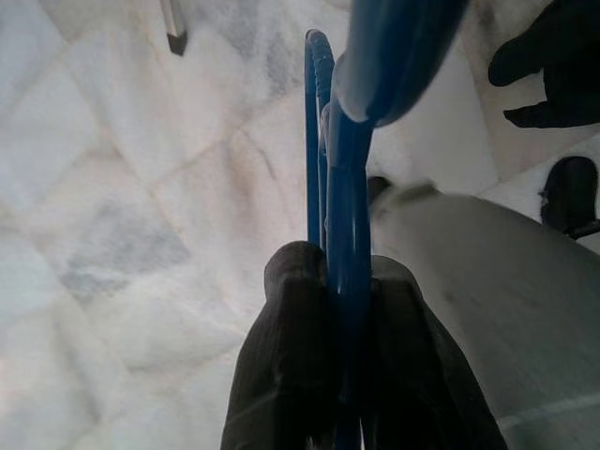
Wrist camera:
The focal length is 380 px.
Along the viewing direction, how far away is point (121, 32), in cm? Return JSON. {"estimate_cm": 61.9}
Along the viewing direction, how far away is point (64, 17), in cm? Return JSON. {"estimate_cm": 62.8}
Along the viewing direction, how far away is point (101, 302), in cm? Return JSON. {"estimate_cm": 71.6}
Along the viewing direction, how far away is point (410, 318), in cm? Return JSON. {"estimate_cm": 6.6}
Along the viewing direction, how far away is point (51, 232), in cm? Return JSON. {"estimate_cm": 70.8}
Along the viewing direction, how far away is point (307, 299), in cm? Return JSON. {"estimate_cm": 7.0}
